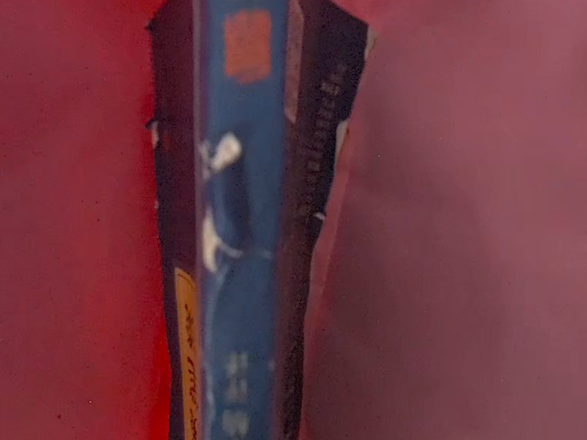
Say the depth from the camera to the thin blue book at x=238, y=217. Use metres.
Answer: Somewhere near 0.058 m.
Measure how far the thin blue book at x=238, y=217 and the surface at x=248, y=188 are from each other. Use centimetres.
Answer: The distance is about 0.3 cm.
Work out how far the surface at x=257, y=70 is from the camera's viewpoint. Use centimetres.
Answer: Somewhere near 5.7 cm.
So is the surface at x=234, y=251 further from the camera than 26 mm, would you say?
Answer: yes
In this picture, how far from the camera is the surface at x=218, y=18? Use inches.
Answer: The camera is 2.2 in from the surface at x=218, y=18.
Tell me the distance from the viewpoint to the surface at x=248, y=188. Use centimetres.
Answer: About 5.8 cm.
